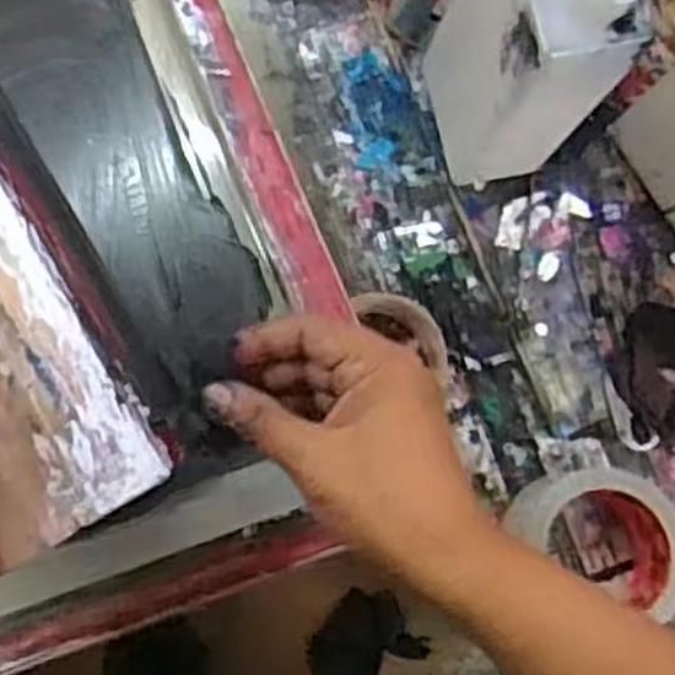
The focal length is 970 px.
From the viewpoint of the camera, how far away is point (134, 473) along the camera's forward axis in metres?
0.439

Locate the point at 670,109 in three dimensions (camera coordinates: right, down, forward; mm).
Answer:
(205, -142, 621)

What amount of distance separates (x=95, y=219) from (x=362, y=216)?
184mm

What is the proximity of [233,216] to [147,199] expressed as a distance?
0.187ft

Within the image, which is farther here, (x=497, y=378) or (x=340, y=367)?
(x=497, y=378)

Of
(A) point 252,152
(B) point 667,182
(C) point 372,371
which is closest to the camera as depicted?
(C) point 372,371

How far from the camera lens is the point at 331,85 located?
684mm

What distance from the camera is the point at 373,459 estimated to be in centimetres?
40.3

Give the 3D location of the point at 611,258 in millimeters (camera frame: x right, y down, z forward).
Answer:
(181, -54, 668)

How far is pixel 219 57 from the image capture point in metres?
0.617

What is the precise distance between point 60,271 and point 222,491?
183 millimetres

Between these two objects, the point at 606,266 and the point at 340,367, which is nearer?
the point at 340,367

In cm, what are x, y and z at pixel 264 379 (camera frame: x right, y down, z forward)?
(-3.5, 2.0, 45.6)

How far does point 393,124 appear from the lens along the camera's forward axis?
68.4cm

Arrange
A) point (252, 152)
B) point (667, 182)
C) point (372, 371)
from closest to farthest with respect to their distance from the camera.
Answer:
point (372, 371), point (252, 152), point (667, 182)

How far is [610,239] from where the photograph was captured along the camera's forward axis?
671 millimetres

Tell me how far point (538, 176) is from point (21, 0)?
1.225 ft

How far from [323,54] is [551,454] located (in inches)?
12.48

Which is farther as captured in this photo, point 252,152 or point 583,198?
point 583,198

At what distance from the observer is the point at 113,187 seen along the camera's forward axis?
61.4 cm

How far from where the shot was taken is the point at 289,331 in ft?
1.425

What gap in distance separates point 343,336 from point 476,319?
0.836 ft

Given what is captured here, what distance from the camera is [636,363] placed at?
662mm
